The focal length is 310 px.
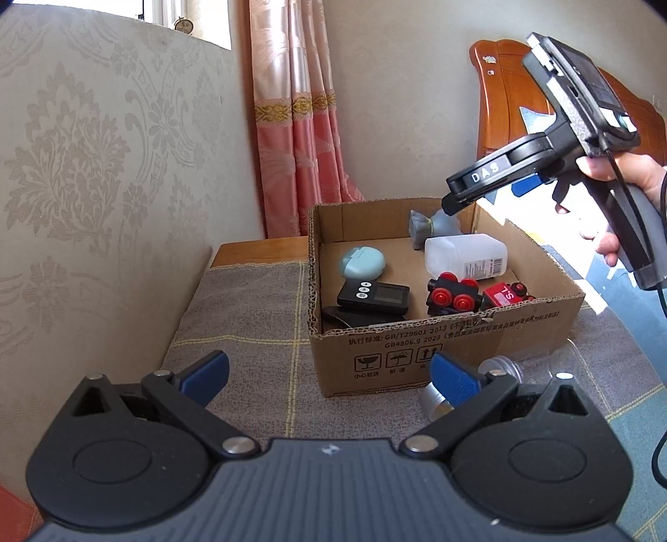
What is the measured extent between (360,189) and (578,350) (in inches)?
50.32

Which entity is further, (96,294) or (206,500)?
(96,294)

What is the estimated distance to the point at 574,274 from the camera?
366 mm

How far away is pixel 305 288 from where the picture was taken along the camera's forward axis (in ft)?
1.228

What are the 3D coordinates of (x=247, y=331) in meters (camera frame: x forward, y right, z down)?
(0.317, -0.087, 0.053)

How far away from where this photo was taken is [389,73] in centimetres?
112.5

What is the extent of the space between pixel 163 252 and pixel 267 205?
0.591 meters

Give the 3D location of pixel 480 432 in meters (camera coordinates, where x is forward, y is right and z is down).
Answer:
(0.060, 0.035, 0.035)

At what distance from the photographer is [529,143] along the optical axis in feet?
0.551

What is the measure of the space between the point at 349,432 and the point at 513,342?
0.516 feet

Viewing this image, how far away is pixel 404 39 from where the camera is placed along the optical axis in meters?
1.030

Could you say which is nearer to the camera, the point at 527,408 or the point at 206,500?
the point at 206,500

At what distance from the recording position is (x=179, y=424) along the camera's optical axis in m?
0.067

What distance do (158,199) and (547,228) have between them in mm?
1059

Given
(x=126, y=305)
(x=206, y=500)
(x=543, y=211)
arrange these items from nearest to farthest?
(x=206, y=500) → (x=126, y=305) → (x=543, y=211)

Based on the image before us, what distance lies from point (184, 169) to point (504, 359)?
43.5cm

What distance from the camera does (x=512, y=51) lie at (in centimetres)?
95.0

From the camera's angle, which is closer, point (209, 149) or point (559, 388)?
point (559, 388)

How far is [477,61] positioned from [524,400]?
1.488m

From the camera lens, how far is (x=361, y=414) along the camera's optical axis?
236 millimetres

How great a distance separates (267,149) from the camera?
0.781 m

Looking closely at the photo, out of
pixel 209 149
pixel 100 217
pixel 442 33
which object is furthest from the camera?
pixel 442 33

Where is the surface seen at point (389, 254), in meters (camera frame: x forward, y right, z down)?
(0.406, 0.079, -0.036)
